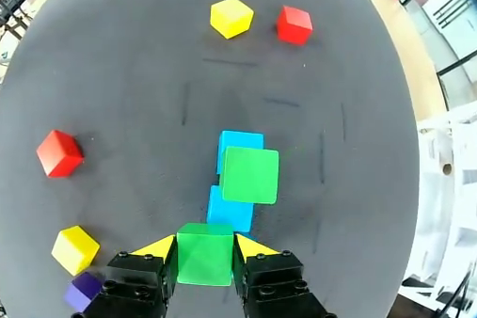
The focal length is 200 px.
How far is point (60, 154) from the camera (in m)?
0.128
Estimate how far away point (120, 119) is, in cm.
16.2
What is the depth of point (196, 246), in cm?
9.4
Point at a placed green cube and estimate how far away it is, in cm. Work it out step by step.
Position in the image: (250, 176)
Opposite edges: (222, 172), (279, 178)
Apparent span = sqrt((279 - 222)^2 + (178 - 172)^2) = 57 px
Physical span: about 3.1 cm
Depth = focal length * physical span / apparent span = 200 * 3.1 / 57 = 10.9 cm
